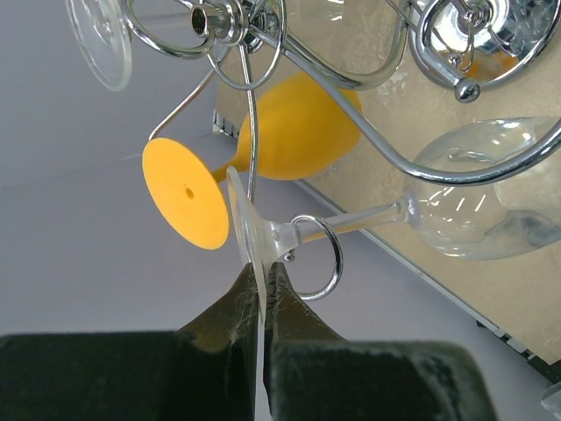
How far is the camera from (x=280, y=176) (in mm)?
263

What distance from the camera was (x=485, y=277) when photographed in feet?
1.468

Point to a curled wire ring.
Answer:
(320, 260)

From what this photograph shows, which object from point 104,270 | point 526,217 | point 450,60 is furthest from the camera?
point 104,270

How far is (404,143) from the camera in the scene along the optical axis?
1.499 feet

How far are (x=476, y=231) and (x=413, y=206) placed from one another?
0.096ft

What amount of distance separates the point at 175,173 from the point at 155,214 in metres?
0.392

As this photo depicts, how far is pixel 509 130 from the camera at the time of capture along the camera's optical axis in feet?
0.483

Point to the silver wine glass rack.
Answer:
(263, 53)

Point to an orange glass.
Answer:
(288, 128)

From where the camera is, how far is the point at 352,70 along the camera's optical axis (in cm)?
47.0

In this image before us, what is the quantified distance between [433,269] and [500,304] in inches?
3.66

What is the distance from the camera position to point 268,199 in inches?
25.32

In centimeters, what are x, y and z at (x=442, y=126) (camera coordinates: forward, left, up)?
(41.4, -19.2, 10.6)

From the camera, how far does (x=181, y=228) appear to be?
23.0 cm

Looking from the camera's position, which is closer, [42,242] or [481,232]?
[481,232]

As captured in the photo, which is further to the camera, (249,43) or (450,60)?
(450,60)

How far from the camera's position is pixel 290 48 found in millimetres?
148

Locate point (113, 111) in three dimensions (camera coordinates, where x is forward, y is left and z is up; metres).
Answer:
(0.585, 0.297, 0.176)

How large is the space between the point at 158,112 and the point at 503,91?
55.9 centimetres
